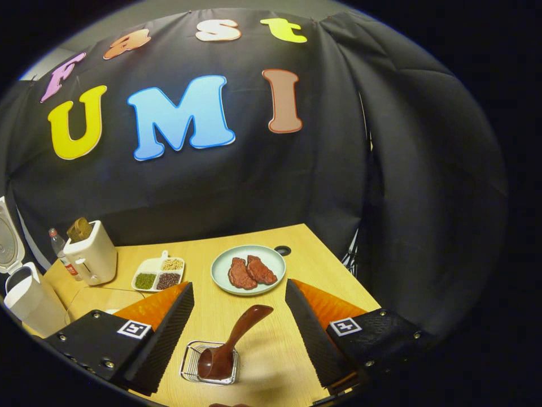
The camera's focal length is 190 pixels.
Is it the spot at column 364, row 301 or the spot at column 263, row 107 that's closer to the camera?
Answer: the spot at column 364, row 301
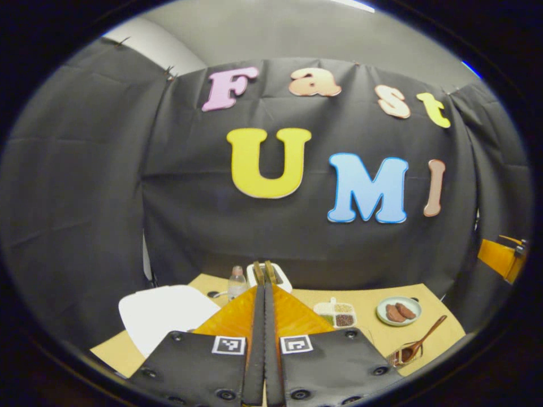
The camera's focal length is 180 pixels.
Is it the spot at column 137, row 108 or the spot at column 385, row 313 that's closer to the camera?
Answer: the spot at column 385, row 313
